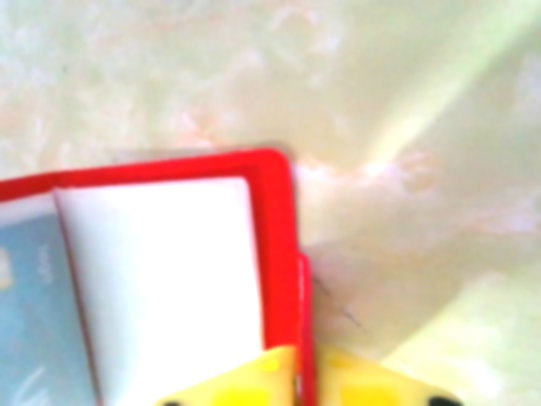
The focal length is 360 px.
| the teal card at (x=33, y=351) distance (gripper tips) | 9.0 cm |
